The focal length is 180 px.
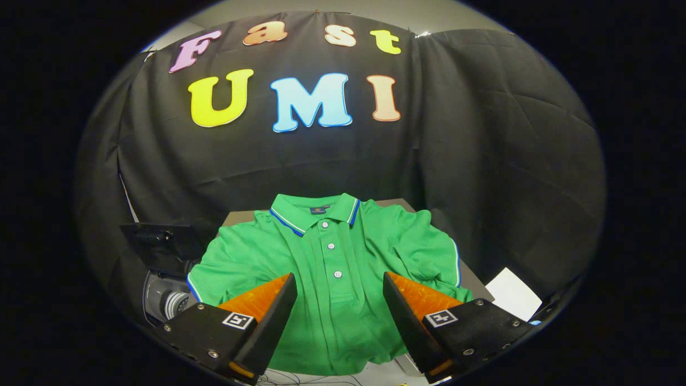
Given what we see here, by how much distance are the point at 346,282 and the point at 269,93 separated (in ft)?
2.786

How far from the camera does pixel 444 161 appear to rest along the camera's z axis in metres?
0.817

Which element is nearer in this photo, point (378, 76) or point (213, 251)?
point (213, 251)

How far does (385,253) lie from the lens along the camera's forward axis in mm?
224

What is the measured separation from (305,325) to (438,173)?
0.929 meters

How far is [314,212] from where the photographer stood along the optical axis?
323 mm

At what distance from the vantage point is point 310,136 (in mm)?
771

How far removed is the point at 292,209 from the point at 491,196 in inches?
33.99

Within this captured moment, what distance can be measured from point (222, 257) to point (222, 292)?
71 millimetres

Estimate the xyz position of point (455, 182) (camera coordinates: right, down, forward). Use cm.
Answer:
(56.2, -6.5, 78.8)

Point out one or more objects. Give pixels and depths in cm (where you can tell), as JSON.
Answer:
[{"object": "washing machine", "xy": [167, 296]}, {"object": "table", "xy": [477, 282]}, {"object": "green polo shirt", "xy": [337, 259], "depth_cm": 21.7}]

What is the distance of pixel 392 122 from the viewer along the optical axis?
85.0 cm

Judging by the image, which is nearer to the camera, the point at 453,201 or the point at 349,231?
the point at 349,231

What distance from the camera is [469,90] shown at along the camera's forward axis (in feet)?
1.992

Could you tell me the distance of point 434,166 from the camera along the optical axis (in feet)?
2.816

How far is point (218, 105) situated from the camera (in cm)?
58.0

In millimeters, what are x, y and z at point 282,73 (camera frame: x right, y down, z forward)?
(-270, -625, 623)

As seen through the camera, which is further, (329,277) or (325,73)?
(325,73)
